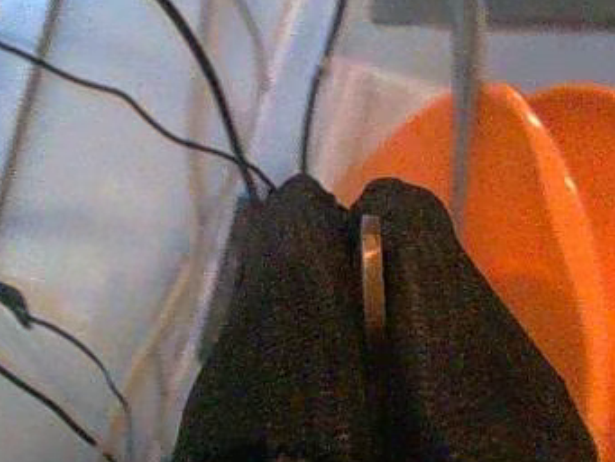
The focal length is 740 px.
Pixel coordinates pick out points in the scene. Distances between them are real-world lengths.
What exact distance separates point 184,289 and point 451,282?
0.50 meters

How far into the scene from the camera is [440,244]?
0.08 metres

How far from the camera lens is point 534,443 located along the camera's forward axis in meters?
0.06

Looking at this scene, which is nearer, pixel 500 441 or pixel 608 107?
pixel 500 441

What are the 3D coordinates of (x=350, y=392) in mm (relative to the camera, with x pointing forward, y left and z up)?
(65, -4, -14)

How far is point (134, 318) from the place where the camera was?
56.8cm

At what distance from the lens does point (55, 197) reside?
526mm

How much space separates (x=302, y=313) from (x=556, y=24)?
0.879ft

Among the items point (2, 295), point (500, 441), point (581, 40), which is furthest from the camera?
point (2, 295)

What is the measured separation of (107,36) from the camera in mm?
501

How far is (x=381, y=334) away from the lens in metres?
0.08

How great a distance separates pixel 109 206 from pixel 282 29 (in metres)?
0.18

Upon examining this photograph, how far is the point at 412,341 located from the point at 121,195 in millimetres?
492

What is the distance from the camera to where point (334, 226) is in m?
0.09

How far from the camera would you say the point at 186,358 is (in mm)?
578

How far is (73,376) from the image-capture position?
567 mm

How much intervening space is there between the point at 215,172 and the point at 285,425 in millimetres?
490

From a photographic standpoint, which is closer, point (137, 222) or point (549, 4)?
point (549, 4)

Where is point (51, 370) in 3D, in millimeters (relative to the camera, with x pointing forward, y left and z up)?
(561, 195, -106)

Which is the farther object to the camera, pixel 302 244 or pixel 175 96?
pixel 175 96

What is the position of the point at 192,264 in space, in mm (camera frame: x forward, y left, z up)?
(556, 87, -25)

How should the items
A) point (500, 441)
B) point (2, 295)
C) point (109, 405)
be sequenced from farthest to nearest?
point (109, 405)
point (2, 295)
point (500, 441)
